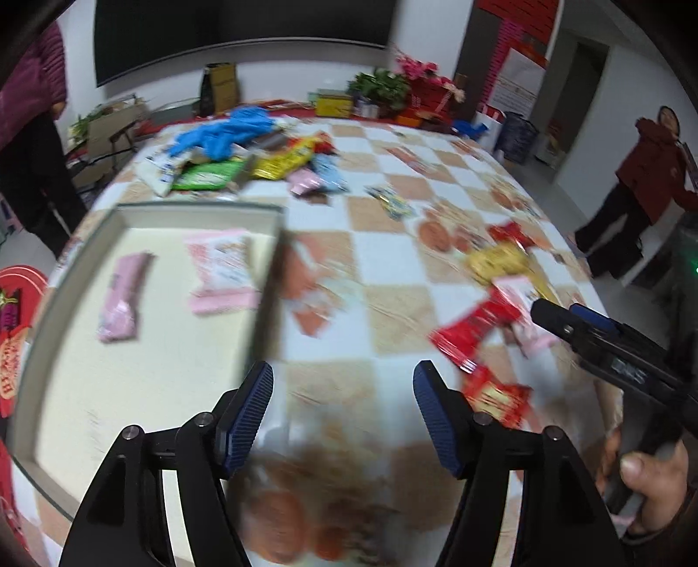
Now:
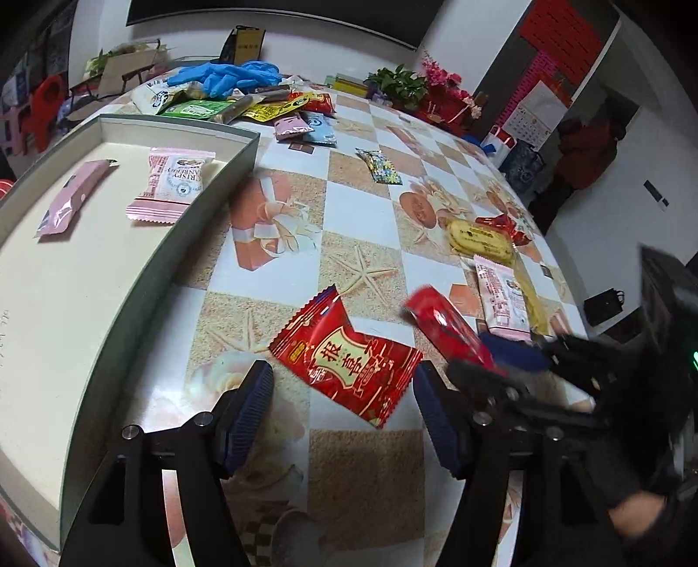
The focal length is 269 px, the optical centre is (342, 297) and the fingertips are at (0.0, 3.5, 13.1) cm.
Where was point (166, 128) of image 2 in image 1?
[191, 211]
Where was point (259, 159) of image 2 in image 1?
[286, 223]
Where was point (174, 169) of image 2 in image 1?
[218, 258]
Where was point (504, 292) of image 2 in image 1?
[525, 305]
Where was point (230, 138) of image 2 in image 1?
[258, 212]
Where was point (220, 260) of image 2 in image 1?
[284, 332]
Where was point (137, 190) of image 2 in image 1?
[188, 284]
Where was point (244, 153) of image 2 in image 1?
[275, 226]
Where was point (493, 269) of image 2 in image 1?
[512, 286]
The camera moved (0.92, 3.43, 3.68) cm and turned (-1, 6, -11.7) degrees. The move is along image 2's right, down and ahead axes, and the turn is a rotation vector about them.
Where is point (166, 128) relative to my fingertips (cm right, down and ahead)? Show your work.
Same point in image 1: (191, 211)
Lens distortion: too large to triangulate
Estimated depth ≈ 16.4 cm
Right of the camera ≈ -15.6 cm
Down from the camera ≈ -15.1 cm
From the fingertips = (right, down, depth) − fingertips = (-15.6, -15.1, 16.4) − (0.0, 3.5, 13.1) = (-15.6, -18.6, 3.3) cm
Between the fingers? no
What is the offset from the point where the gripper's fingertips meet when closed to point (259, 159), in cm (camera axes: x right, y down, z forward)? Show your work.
Same point in image 1: (286, 223)
Lens distortion: too large to triangulate
Estimated depth ≈ 21.0 cm
Right of the camera ≈ -7.4 cm
Down from the camera ≈ -12.4 cm
From the fingertips = (right, down, depth) − fingertips = (-7.4, -12.4, 21.0) − (0.0, 3.5, 13.1) = (-7.4, -15.9, 7.9) cm
Between the fingers? no
